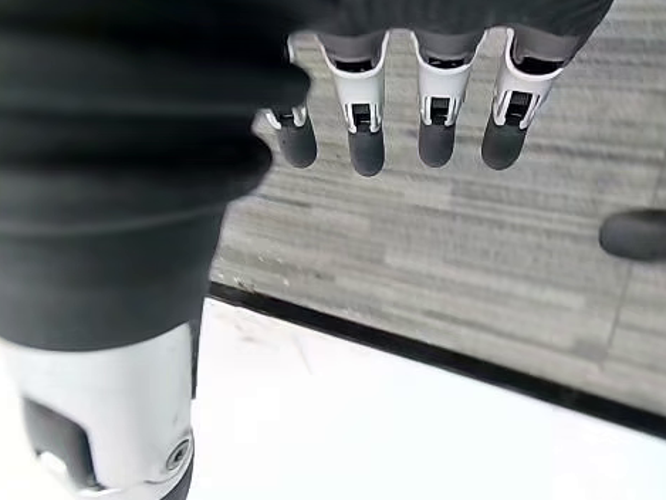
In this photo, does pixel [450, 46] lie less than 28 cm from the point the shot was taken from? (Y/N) Y
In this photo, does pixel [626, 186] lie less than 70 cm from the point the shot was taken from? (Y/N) Y
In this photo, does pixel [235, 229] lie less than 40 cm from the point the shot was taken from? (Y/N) N
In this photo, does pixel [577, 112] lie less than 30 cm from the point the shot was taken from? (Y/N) N
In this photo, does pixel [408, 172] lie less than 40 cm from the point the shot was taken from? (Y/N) N
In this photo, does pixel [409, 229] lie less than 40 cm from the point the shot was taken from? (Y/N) N
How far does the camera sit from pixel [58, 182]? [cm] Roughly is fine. 5
